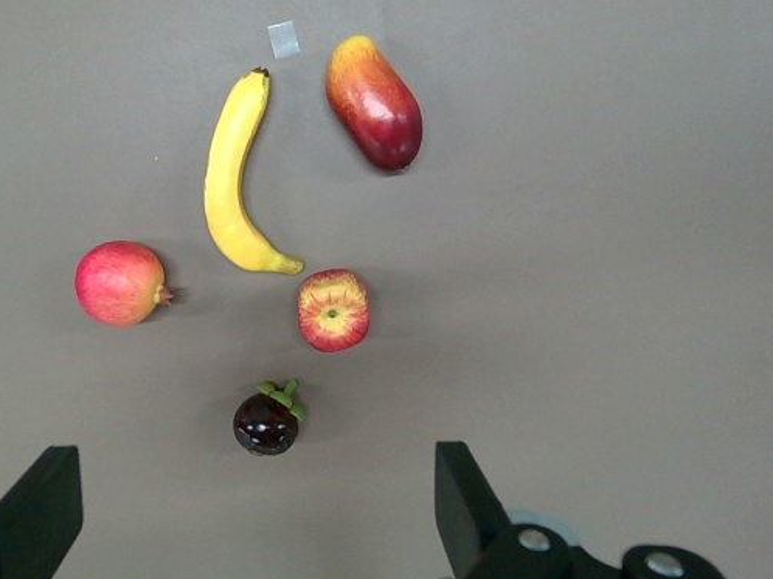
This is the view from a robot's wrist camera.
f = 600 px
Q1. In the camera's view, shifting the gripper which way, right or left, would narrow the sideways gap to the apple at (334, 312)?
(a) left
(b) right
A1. b

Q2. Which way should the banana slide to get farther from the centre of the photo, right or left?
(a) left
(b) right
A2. a

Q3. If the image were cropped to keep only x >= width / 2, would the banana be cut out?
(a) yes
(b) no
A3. a

